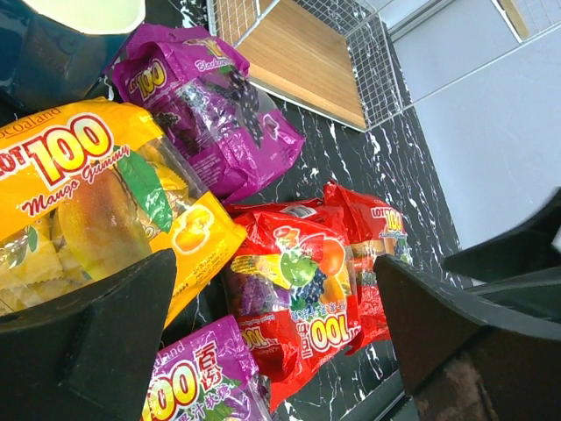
nearest fingertip candidate the purple candy bag located at column 205, row 376 vs the red gummy bag located at column 289, row 280:
The purple candy bag.
the orange-yellow bag located at column 100, row 193 horizontal offset from tool tip:
Left by 4.3 inches.
the orange-yellow bag located at column 100, row 193 axial distance ahead of gripper:
2.4 inches.
